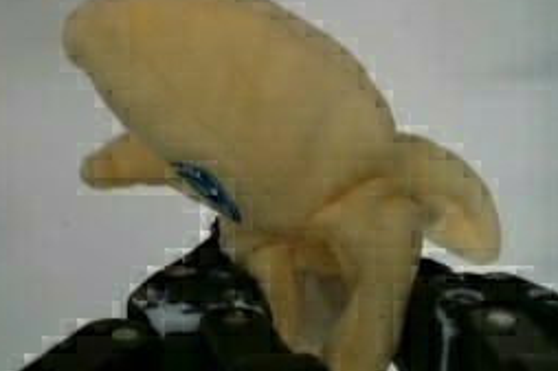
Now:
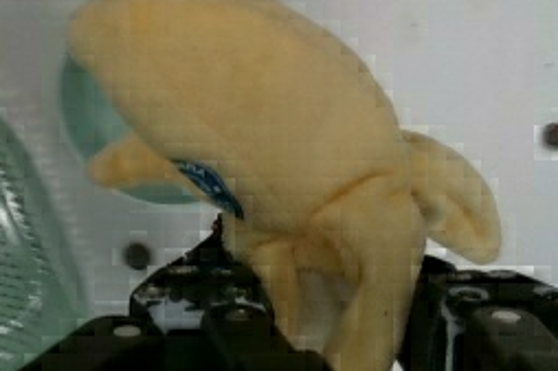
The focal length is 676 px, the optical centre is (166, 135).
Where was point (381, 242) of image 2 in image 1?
moved
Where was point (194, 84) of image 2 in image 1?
moved
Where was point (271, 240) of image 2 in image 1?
moved
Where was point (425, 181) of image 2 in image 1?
moved
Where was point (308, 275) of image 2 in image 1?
moved
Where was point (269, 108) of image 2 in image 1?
moved
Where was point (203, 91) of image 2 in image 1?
moved
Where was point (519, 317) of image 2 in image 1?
on the gripper
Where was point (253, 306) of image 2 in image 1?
on the gripper
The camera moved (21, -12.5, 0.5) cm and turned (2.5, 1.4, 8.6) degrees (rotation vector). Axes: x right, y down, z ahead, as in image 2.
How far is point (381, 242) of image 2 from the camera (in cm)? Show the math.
Match in image 1: it moved, so can't triangulate
Estimated depth ≈ 13.8 cm
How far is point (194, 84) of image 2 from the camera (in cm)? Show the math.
Match in image 1: it moved, so can't triangulate
Estimated depth ≈ 14.9 cm
